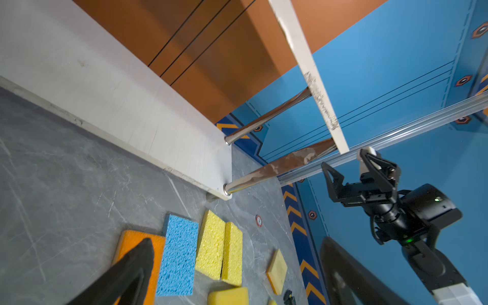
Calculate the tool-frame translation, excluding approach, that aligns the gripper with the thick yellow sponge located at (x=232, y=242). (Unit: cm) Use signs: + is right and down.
[-0.9, 30.8]
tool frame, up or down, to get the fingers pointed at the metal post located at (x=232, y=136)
down
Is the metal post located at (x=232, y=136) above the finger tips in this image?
yes
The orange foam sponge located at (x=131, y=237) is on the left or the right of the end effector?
left
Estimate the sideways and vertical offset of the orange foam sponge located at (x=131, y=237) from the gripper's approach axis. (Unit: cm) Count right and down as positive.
[-16.4, 14.8]
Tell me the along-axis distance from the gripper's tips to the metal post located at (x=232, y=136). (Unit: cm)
42.4
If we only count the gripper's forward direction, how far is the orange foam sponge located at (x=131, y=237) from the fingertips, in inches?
4.8
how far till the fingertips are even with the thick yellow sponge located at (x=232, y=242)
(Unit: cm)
23.3
